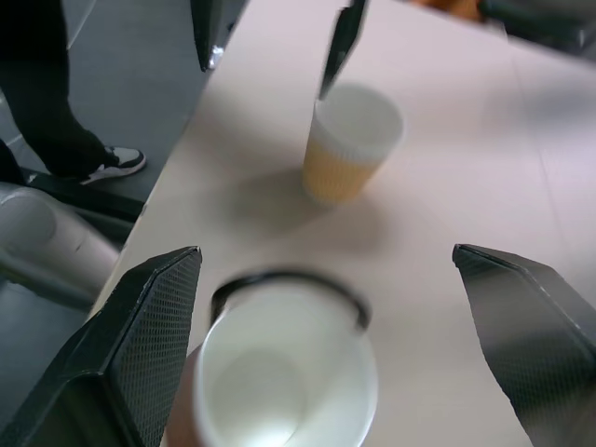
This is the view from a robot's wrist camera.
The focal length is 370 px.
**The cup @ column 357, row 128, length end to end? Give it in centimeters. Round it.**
Around 10 centimeters long.

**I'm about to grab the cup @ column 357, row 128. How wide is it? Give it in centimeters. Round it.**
Just about 6 centimeters.

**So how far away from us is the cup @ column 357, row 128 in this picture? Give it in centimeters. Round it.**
The depth is 28 centimeters.

